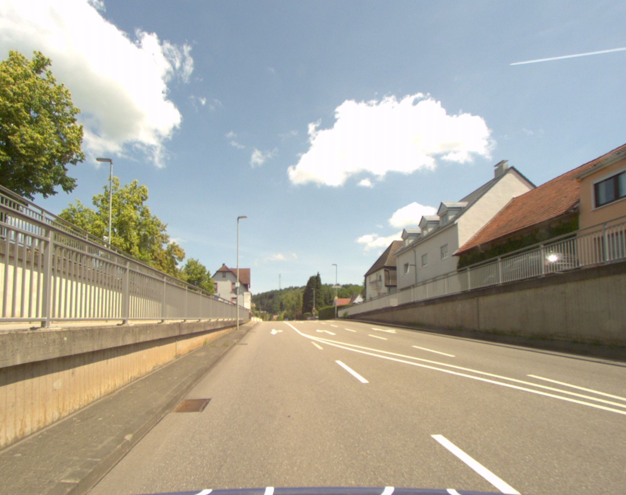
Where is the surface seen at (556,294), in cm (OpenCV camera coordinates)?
(830, 176, 1330)

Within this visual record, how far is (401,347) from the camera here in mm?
14169

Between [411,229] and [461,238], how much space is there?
1156 cm

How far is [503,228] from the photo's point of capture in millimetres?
29164

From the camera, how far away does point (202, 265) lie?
49.6 metres

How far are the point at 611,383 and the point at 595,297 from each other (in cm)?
516

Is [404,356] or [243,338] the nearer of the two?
[404,356]

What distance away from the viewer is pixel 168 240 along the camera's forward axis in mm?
34892

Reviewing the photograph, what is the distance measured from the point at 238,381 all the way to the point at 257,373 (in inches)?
38.0

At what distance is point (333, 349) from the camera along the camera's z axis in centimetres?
1367

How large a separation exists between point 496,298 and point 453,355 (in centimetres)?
600

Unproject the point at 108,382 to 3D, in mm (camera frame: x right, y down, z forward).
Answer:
(-3392, 2203, 5205)

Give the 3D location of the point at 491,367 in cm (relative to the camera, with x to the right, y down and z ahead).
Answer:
(454, 314, 934)

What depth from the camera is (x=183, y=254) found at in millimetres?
34321

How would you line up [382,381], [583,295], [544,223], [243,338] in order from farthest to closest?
[544,223]
[243,338]
[583,295]
[382,381]

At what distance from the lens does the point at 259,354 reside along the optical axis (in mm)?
12397

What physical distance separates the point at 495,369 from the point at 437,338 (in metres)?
8.63

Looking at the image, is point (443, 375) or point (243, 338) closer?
point (443, 375)

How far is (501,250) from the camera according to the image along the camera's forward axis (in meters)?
27.3

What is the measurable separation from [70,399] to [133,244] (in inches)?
860

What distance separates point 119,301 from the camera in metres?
6.12

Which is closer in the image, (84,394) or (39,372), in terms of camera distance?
(39,372)

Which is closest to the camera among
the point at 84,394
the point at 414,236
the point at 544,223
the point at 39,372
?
the point at 39,372
